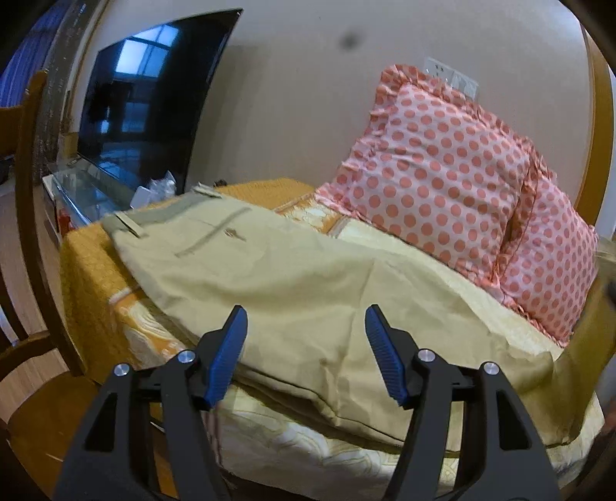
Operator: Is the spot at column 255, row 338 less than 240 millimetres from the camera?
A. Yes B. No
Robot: A. Yes
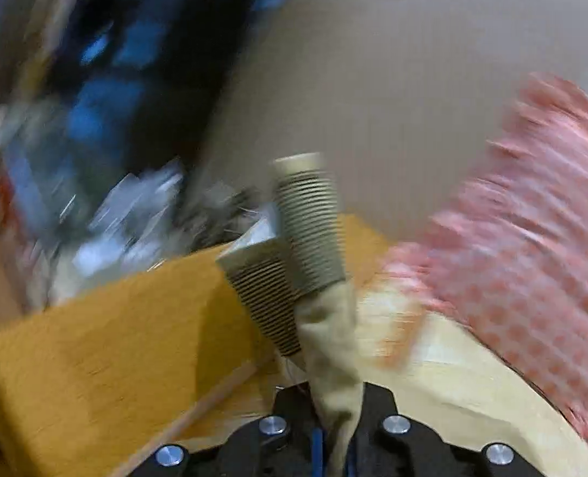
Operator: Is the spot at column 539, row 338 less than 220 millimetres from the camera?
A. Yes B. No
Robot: B. No
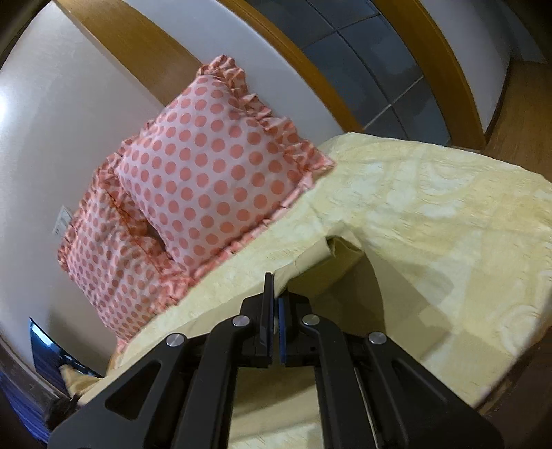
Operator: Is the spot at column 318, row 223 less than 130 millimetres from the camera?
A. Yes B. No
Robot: B. No
